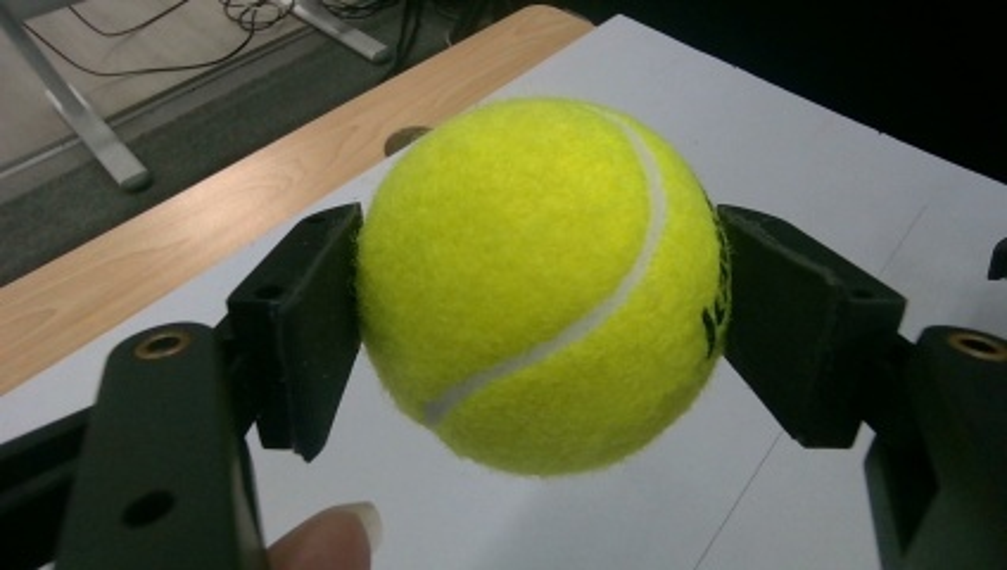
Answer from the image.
Query: How much jaw opening does the yellow-green tennis ball at <542, 286> require (centimetres)? Number only.
Result: 6.7
Query: Tell me the distance between the camera and the yellow-green tennis ball at <542, 286>. [centimetres] Number only.
Result: 7.9
